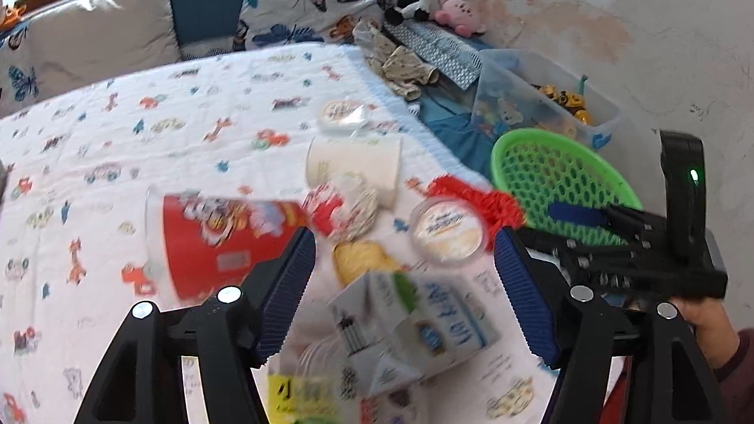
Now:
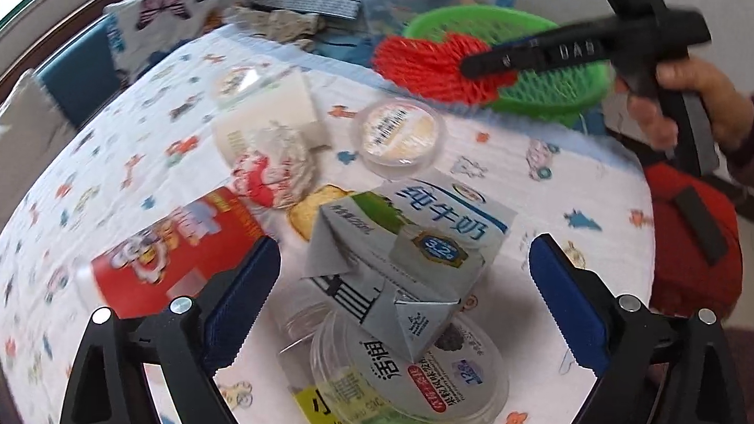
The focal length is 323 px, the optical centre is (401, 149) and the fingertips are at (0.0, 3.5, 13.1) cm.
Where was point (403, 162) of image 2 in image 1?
[439, 258]
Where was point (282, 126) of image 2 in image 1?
[366, 181]
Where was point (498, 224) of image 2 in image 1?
[481, 339]
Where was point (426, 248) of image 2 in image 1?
[421, 333]
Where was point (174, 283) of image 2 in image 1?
[226, 252]
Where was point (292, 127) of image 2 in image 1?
[373, 186]
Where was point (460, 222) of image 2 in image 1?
[455, 325]
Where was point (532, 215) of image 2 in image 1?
[514, 344]
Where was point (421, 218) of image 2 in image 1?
[429, 310]
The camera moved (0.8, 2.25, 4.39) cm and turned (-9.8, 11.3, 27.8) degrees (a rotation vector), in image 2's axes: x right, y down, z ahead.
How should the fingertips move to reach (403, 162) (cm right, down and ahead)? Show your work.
Same point in image 1: (439, 258)
Lens distortion: too large to triangulate
Estimated depth ~ 21.9 cm
Right of the camera = (x - centre x) * depth / focal length = (403 - 401) * 21.9 / 323 = 0.1 cm
Down from the camera = (y - centre y) * depth / focal length = (162 - 149) * 21.9 / 323 = 0.9 cm
Offset = (right, down, depth) - fingertips = (0.1, 0.9, 21.9) - (0.0, 3.5, 13.1) = (0.1, -2.6, 8.8) cm
Between the fingers? no
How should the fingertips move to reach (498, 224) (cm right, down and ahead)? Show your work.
Same point in image 1: (481, 339)
Lens distortion: too large to triangulate
Estimated depth ~ 16.0 cm
Right of the camera ~ 5.1 cm
Down from the camera ~ 3.9 cm
Offset = (right, down, depth) - fingertips = (5.1, 3.9, 16.0) - (0.0, 3.5, 13.1) = (5.1, 0.4, 2.9) cm
Between the fingers? no
